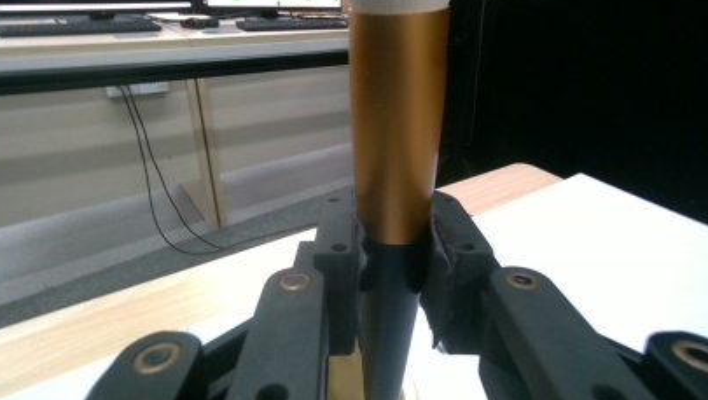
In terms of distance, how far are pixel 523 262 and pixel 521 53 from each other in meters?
1.065

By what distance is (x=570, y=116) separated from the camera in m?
1.120

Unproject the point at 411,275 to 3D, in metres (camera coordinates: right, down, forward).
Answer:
(0.014, 0.018, 0.093)

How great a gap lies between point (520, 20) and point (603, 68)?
0.348 metres

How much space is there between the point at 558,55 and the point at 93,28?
1.416 m

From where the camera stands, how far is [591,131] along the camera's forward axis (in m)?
1.070

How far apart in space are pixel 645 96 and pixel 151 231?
162.2cm

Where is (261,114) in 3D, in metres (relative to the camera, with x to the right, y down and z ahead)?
(-0.354, -0.328, 1.445)

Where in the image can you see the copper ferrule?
(397, 119)

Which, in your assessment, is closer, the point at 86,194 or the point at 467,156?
the point at 86,194

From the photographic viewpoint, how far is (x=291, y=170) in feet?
5.825

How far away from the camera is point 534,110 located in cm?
123.9

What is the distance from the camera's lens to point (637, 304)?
362mm

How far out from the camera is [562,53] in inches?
43.58

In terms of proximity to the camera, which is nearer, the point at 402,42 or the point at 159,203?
the point at 402,42

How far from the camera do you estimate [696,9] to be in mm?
812

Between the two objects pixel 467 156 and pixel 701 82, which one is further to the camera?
pixel 467 156

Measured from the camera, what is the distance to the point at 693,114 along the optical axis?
0.845 metres
